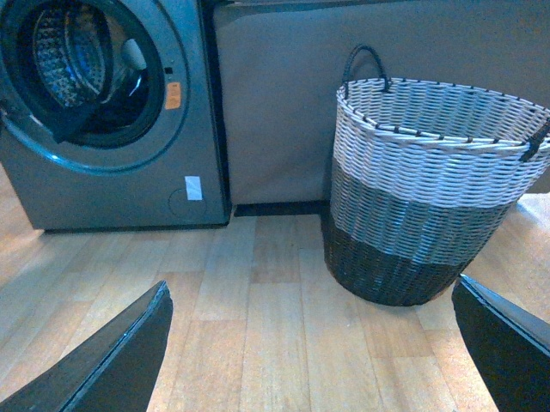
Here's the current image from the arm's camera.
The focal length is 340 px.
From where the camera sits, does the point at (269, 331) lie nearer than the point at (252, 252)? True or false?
true
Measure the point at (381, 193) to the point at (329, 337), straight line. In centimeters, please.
about 32.1 cm
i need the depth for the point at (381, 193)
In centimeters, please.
about 65.3 cm
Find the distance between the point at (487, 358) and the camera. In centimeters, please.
about 8.6 cm
